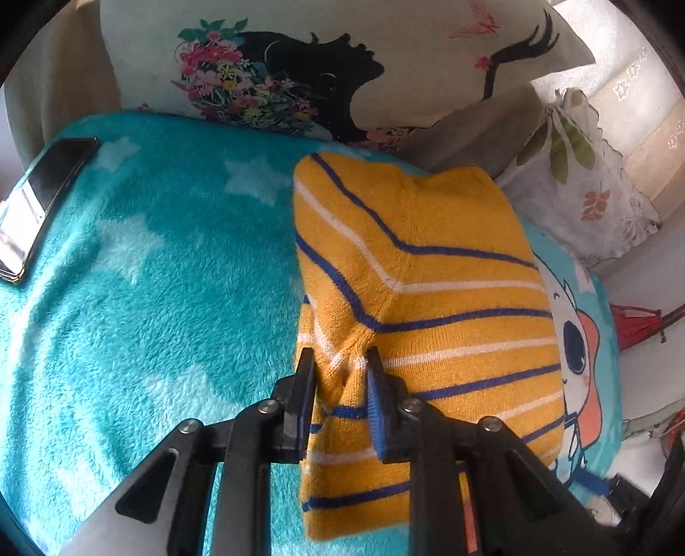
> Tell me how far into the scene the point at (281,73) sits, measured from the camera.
Depth: 13.2 cm.
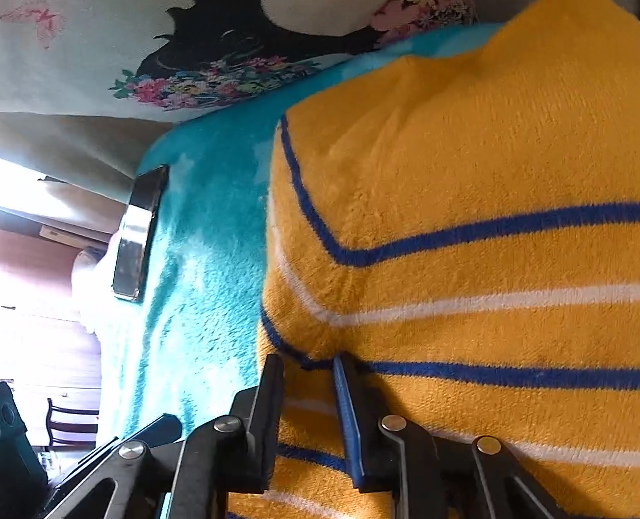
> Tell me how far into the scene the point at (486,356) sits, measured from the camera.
Depth: 7.5 cm.
